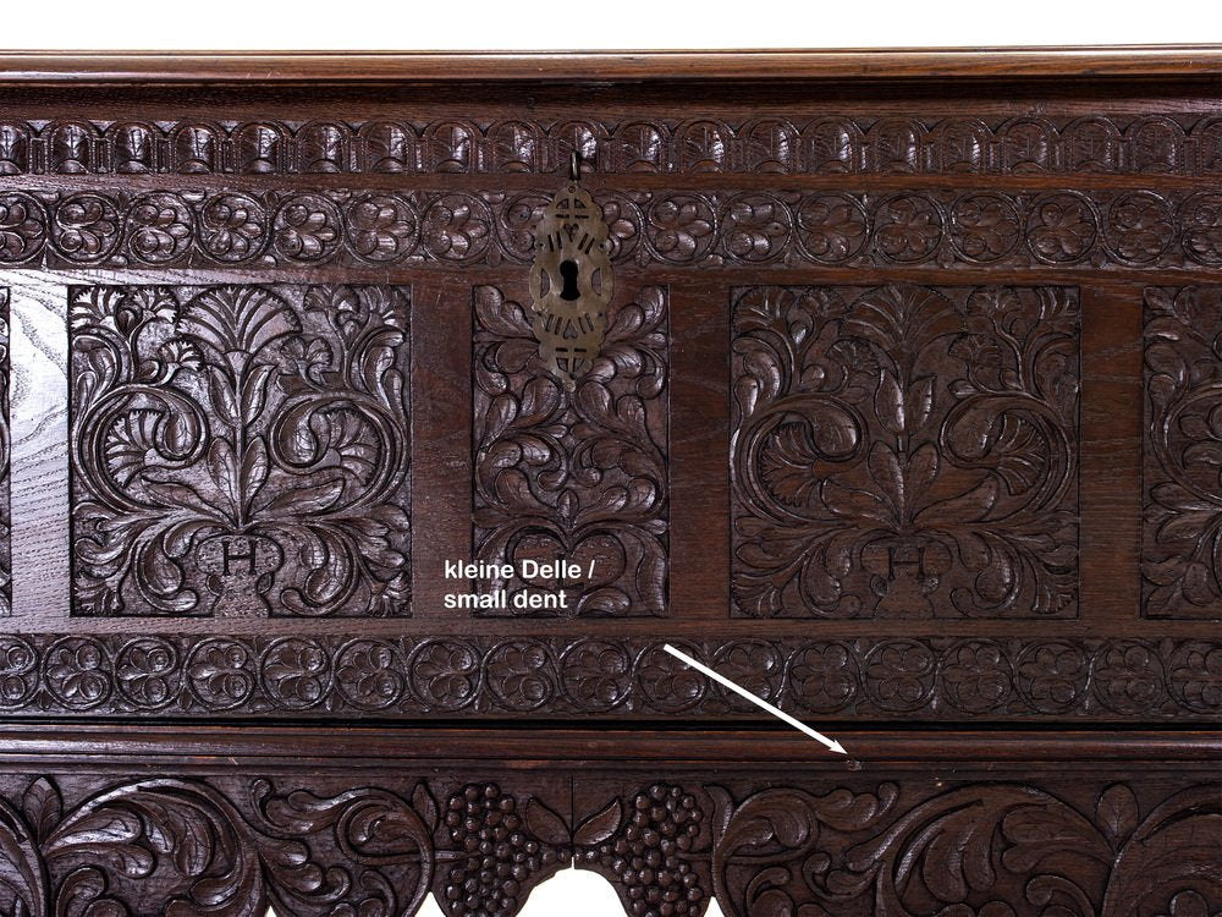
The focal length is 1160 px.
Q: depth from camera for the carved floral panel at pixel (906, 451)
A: Approximately 91.1 cm.
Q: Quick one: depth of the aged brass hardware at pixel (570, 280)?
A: Approximately 91.2 cm.
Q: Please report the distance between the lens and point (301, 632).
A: Approximately 91.6 cm.
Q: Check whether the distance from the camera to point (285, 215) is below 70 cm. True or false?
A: False.
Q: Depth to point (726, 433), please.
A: Approximately 91.5 cm.
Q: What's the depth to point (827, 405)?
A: Approximately 91.3 cm.
